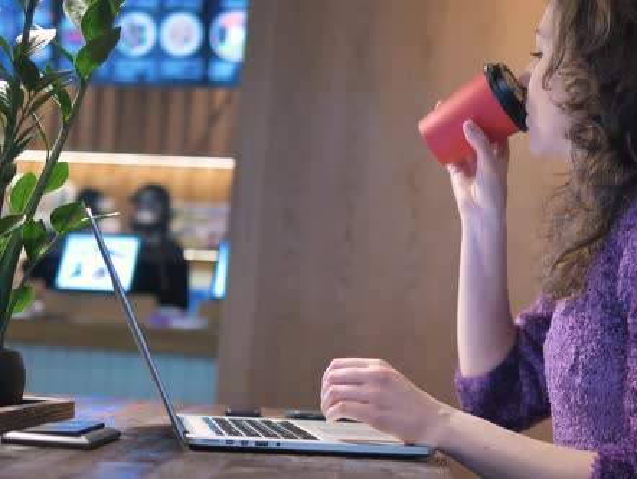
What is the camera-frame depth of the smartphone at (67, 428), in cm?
88.5
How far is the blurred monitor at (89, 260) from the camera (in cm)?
332.0
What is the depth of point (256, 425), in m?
0.936
